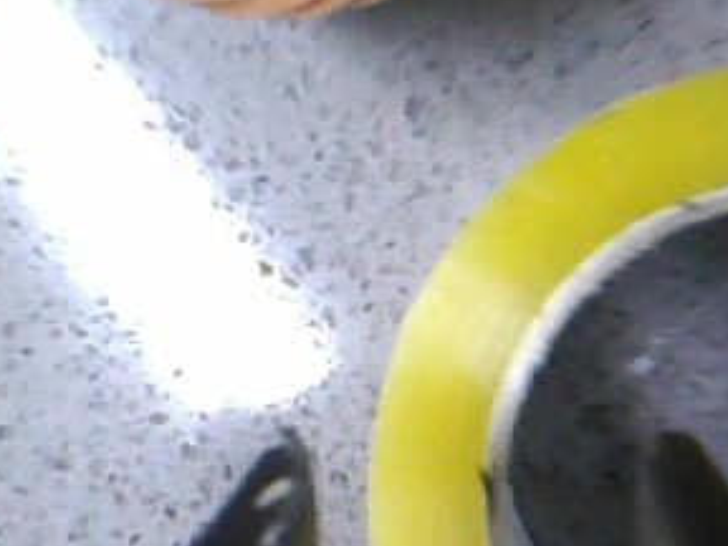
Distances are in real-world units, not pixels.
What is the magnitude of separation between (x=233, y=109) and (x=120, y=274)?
0.033 m

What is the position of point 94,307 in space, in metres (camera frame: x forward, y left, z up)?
(0.207, 0.044, -0.005)

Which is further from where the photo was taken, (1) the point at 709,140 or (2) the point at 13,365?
(2) the point at 13,365

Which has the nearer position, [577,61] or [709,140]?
[709,140]

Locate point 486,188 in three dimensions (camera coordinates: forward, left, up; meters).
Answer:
(0.199, -0.020, 0.014)

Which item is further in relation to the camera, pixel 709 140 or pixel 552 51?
pixel 552 51

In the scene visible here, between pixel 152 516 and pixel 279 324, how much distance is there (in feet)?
0.123

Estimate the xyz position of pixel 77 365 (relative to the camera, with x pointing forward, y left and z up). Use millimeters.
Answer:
(208, 47, -15)

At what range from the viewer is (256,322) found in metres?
0.205

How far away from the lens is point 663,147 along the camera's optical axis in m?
0.151

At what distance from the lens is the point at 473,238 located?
155 mm

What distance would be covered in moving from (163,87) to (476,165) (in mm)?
53

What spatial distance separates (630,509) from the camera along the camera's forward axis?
201 mm

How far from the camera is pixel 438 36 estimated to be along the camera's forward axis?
0.198 meters

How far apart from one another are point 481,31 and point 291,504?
112 millimetres

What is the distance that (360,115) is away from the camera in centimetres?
20.1

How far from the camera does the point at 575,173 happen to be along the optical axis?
0.152 metres

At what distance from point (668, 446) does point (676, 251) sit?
0.094 meters

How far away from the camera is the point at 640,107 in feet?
0.497

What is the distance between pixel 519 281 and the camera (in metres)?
0.154
